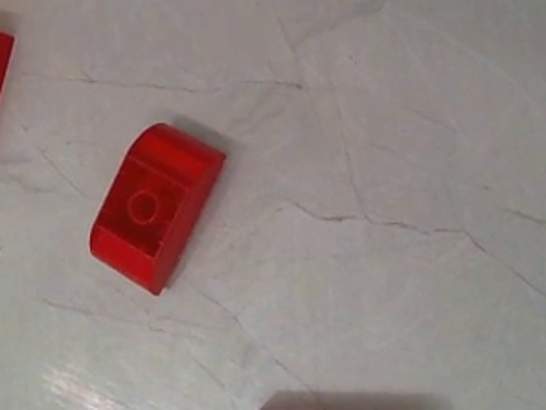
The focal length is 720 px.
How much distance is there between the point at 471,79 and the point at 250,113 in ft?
0.281

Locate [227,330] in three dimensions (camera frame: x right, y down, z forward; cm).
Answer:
(-1.8, 4.9, 29.0)

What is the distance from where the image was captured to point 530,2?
26.0cm

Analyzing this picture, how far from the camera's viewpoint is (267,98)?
0.288m

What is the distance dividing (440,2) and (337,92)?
0.167ft

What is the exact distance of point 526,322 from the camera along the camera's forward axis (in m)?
0.257

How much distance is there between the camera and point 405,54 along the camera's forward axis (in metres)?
0.272

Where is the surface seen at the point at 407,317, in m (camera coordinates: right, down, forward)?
(0.048, 0.040, 0.269)

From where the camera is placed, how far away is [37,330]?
316 millimetres

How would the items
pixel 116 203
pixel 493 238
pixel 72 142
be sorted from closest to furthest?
1. pixel 493 238
2. pixel 116 203
3. pixel 72 142

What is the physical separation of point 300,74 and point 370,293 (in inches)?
3.48

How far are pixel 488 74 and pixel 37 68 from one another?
19.6cm

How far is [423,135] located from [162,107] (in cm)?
10.8

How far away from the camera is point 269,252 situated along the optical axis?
28.6 cm

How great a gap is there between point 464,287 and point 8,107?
0.214 metres

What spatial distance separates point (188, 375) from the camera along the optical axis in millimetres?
294

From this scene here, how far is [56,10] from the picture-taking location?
0.321 m

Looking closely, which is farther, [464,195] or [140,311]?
[140,311]

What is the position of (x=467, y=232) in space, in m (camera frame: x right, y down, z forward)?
(0.069, 0.009, 0.264)

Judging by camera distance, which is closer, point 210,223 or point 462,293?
point 462,293

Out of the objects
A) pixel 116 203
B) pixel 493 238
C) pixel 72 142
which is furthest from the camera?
pixel 72 142

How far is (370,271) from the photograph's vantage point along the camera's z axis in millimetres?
274

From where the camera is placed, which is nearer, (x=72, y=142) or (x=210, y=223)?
(x=210, y=223)
